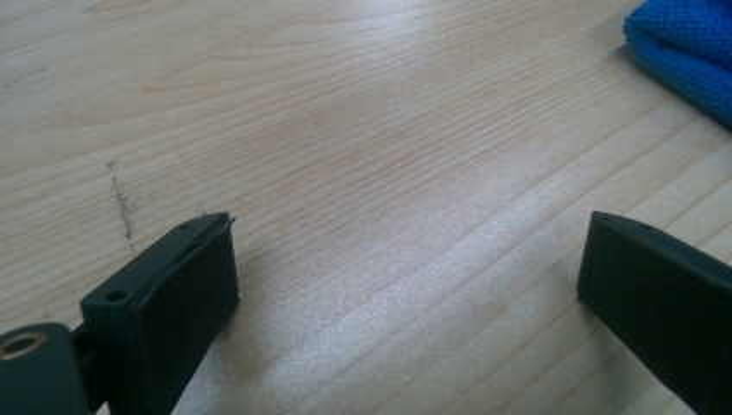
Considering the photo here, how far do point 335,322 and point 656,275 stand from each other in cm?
6.8

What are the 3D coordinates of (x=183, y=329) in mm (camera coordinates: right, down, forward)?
(-32, 21, 66)

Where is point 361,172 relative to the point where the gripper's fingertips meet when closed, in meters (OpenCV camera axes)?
(-0.011, -0.018, 0.001)

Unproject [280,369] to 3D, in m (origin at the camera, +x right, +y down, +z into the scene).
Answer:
(-0.021, 0.039, 0.090)

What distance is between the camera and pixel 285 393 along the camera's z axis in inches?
3.45

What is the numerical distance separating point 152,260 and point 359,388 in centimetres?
5.4

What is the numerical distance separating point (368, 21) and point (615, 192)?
0.106 meters

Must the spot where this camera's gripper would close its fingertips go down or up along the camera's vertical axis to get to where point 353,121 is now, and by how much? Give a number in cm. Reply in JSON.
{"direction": "up", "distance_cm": 3.6}

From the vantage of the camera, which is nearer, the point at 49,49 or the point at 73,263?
the point at 73,263

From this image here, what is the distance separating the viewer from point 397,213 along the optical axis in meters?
0.108

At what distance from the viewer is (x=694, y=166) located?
11.4 centimetres

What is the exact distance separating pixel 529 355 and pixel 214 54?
0.466 feet

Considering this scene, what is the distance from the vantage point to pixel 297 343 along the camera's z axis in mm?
93

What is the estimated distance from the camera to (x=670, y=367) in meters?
0.065

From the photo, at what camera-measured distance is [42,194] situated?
11.3cm

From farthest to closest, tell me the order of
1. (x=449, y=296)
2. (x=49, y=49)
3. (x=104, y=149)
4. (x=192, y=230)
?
1. (x=49, y=49)
2. (x=104, y=149)
3. (x=449, y=296)
4. (x=192, y=230)

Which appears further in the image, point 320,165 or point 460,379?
point 320,165

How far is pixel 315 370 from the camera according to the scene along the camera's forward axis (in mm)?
90

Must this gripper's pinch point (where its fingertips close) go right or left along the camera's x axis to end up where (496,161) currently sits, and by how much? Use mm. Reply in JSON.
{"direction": "right", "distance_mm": 31}

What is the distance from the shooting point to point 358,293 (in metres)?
0.098

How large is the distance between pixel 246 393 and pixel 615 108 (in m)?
0.140

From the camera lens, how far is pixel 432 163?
0.379 feet

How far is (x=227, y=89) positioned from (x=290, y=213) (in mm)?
56

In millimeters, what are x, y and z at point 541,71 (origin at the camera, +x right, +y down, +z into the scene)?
(62, -48, 132)

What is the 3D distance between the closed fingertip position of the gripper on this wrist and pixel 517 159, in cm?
4.3

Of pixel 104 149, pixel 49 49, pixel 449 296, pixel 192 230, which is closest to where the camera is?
pixel 192 230

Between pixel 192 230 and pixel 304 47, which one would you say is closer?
pixel 192 230
